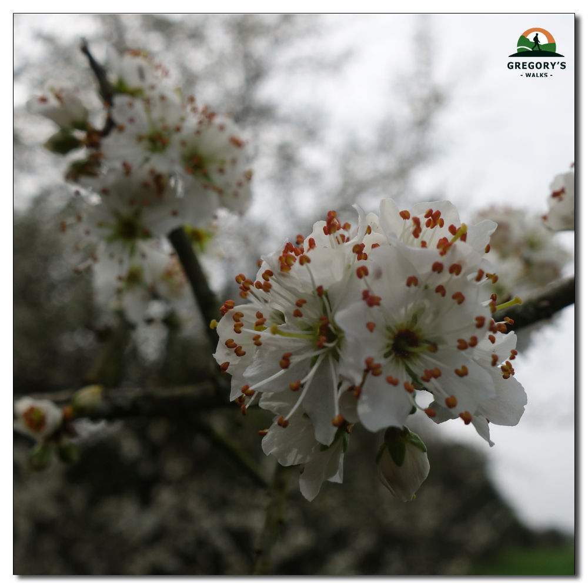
Physically, the flower bud at (402, 463) is about 1 centimeter in length.
Side to side, the width of the blossom cluster at (372, 340) is about 4 centimeters.
When the flower bud at (402, 463) and the thin twig at (197, 280) are compared by camera distance, the farther is the thin twig.
Ranking the blossom cluster at (372, 340) and the white blossom at (562, 203) by depth, the farther comes out as the white blossom.
